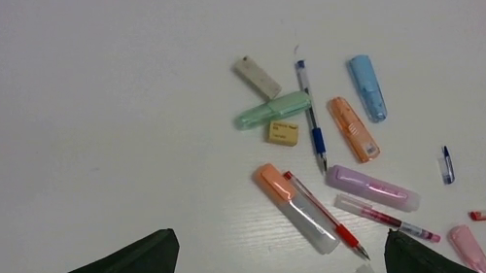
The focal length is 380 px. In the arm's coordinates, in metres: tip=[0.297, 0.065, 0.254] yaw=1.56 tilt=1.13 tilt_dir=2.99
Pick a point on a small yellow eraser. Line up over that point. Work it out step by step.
Small yellow eraser: at (283, 133)
Where the gripper would land: (217, 268)
Gap right in the image ≈ 0.063 m
Gap up in the image ≈ 0.144 m
Image right, in the arm's axes = (cos(yaw), sin(yaw)) = (cos(1.56), sin(1.56)) = (0.011, 1.000)
Image up, in the arm's axes = (-sin(yaw), cos(yaw)) = (-1.000, 0.011)
Move = gap right × image right + gap up × image up = 0.063 × (0.011, 1.000) + 0.144 × (-1.000, 0.011) = (-0.143, 0.065) m
Goal = tip + move = (0.297, 0.065) + (-0.143, 0.065) = (0.154, 0.130) m
Length of the move = √((-0.143)² + 0.065²) = 0.157 m
Lined up already (within 0.02 m)? 0.157 ≥ 0.02, so no
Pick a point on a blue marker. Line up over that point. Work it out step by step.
Blue marker: at (317, 136)
Where the gripper would land: (217, 268)
Gap right in the image ≈ 0.105 m
Gap up in the image ≈ 0.147 m
Image right, in the arm's axes = (cos(yaw), sin(yaw)) = (cos(1.56), sin(1.56)) = (0.011, 1.000)
Image up, in the arm's axes = (-sin(yaw), cos(yaw)) = (-1.000, 0.011)
Move = gap right × image right + gap up × image up = 0.105 × (0.011, 1.000) + 0.147 × (-1.000, 0.011) = (-0.146, 0.107) m
Goal = tip + move = (0.297, 0.065) + (-0.146, 0.107) = (0.151, 0.172) m
Length of the move = √((-0.146)² + 0.107²) = 0.181 m
Lined up already (within 0.02 m)? 0.181 ≥ 0.02, so no
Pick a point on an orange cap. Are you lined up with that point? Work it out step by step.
Orange cap: at (281, 191)
Where the gripper would land: (217, 268)
Gap right in the image ≈ 0.061 m
Gap up in the image ≈ 0.079 m
Image right, in the arm's axes = (cos(yaw), sin(yaw)) = (cos(1.56), sin(1.56)) = (0.011, 1.000)
Image up, in the arm's axes = (-sin(yaw), cos(yaw)) = (-1.000, 0.011)
Move = gap right × image right + gap up × image up = 0.061 × (0.011, 1.000) + 0.079 × (-1.000, 0.011) = (-0.078, 0.062) m
Goal = tip + move = (0.297, 0.065) + (-0.078, 0.062) = (0.219, 0.127) m
Length of the move = √((-0.078)² + 0.062²) = 0.100 m
Lined up (within 0.02 m)? 0.100 ≥ 0.02, so no
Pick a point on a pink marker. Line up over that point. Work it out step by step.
Pink marker: at (345, 202)
Where the gripper would land: (217, 268)
Gap right in the image ≈ 0.141 m
Gap up in the image ≈ 0.075 m
Image right, in the arm's axes = (cos(yaw), sin(yaw)) = (cos(1.56), sin(1.56)) = (0.011, 1.000)
Image up, in the arm's axes = (-sin(yaw), cos(yaw)) = (-1.000, 0.011)
Move = gap right × image right + gap up × image up = 0.141 × (0.011, 1.000) + 0.075 × (-1.000, 0.011) = (-0.073, 0.142) m
Goal = tip + move = (0.297, 0.065) + (-0.073, 0.142) = (0.224, 0.207) m
Length of the move = √((-0.073)² + 0.142²) = 0.160 m
Lined up already (within 0.02 m)? 0.160 ≥ 0.02, so no
